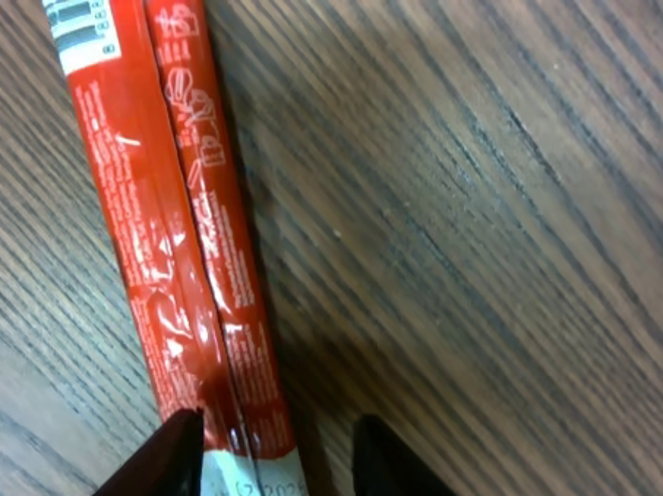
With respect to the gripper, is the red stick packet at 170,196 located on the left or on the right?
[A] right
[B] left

B

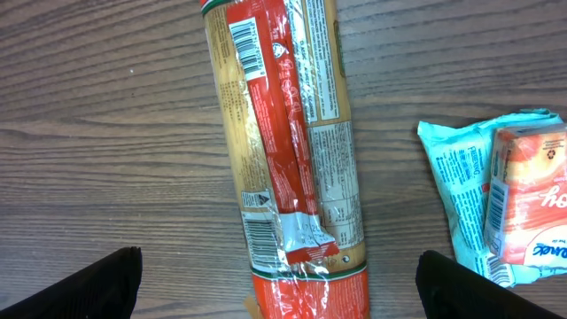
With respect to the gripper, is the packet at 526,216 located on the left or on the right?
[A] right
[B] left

A

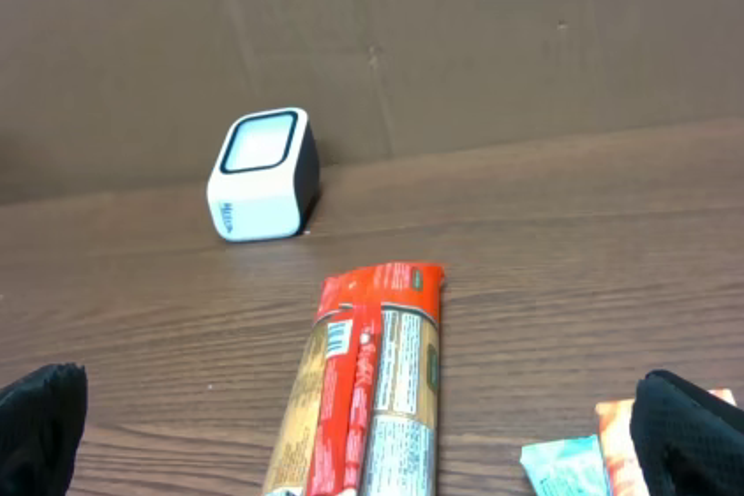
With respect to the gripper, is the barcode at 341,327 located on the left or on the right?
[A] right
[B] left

B

